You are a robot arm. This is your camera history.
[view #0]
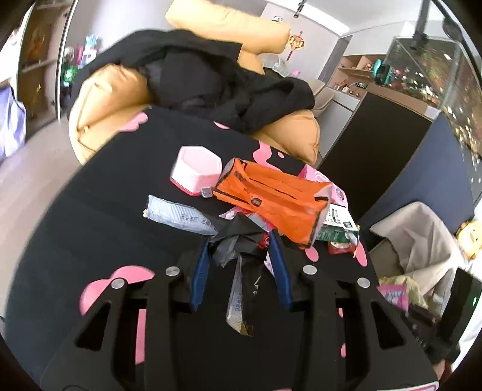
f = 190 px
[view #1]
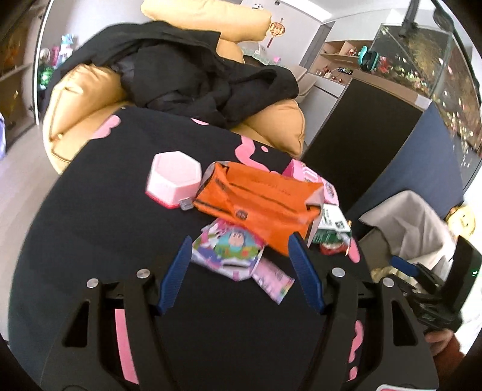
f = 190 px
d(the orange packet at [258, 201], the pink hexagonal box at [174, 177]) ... 3.7 in
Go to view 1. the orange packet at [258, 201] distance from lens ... 7.1 in
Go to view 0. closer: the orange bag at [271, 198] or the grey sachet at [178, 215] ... the grey sachet
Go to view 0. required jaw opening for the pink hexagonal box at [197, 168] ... 2.3 in
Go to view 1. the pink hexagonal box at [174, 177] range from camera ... 7.5 in
